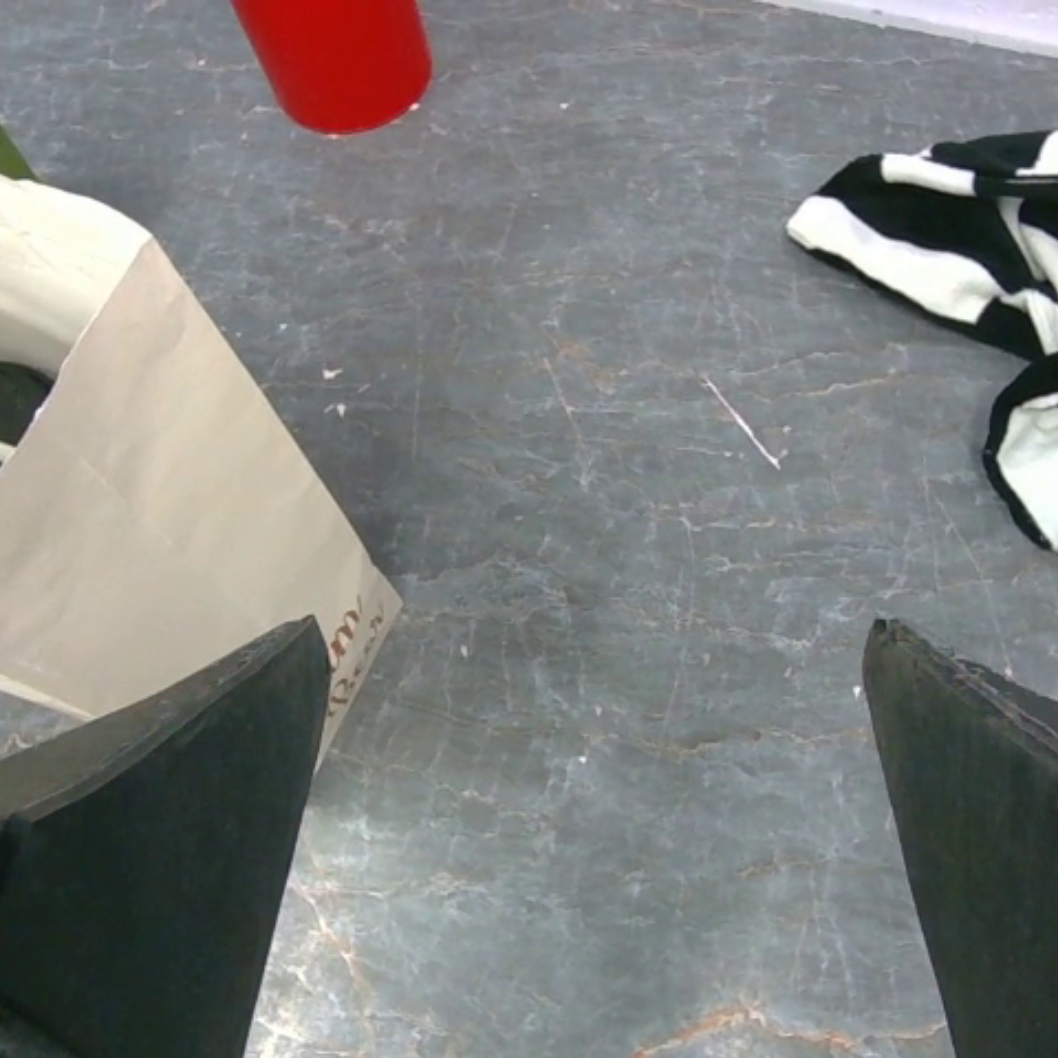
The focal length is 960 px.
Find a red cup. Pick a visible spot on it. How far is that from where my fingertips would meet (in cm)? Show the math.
Where the fingertips would meet: at (593, 639), depth ≈ 15.0 cm
Red cup: at (344, 56), depth ≈ 55.9 cm
Ahead = object depth − fingertip depth = 55.9 − 15.0 = 40.9 cm
Right of the fingertips ≈ -15.1 cm
Down from the fingertips ≈ -29.8 cm
Distance = √(ahead² + right² + down²) = √(40.9² + (-15.1)² + (-29.8)²) = 52.8 cm
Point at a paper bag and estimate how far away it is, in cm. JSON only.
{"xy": [150, 538], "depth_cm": 27.6}
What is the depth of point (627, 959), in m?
0.413
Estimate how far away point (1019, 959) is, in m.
0.095
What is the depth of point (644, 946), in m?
0.414
